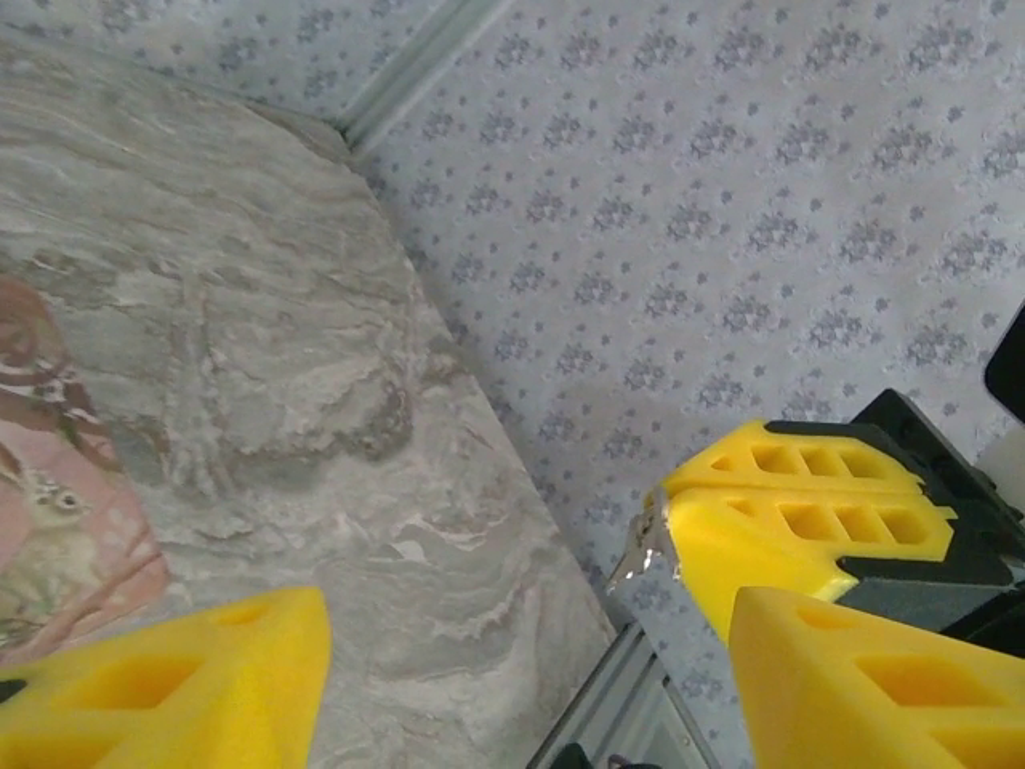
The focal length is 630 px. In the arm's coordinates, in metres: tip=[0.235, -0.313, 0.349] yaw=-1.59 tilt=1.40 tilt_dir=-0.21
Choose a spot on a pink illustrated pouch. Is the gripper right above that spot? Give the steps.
Pink illustrated pouch: pixel (80, 556)
Going straight down, the gripper lands: below the picture
Offset right in the picture: about -0.025 m
Offset up in the picture: about 0.109 m
Picture right, in the arm's axes = (cos(yaw), sin(yaw)) = (cos(-1.59), sin(-1.59)) = (-0.019, -1.000)
Picture up, in the arm's axes = (-sin(yaw), cos(yaw)) = (1.000, -0.019)
Move = offset right * picture right + offset up * picture up = -0.025 * (-0.019, -1.000) + 0.109 * (1.000, -0.019) = (0.109, 0.023) m
New position = tip + move = (0.235, -0.313) + (0.109, 0.023) = (0.344, -0.290) m
Length of the move = sqrt(0.109^2 + 0.023^2) = 0.111 m
Lined up (within 0.02 m)? 0.111 >= 0.02, so no
